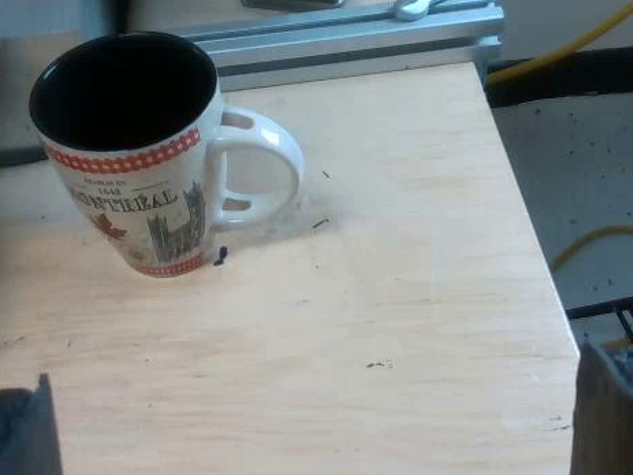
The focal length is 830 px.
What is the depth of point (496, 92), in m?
1.58
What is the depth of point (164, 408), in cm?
38.0
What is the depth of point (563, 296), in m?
1.31
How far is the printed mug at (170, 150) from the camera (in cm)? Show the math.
True size: about 10.6 cm
Endpoints: (93, 40), (224, 227)
Size in pixels = sqrt((224 - 93)^2 + (227 - 40)^2) = 228 px
Distance = focal length * true size / size in pixels = 830 * 10.6 / 228 = 38.6 cm
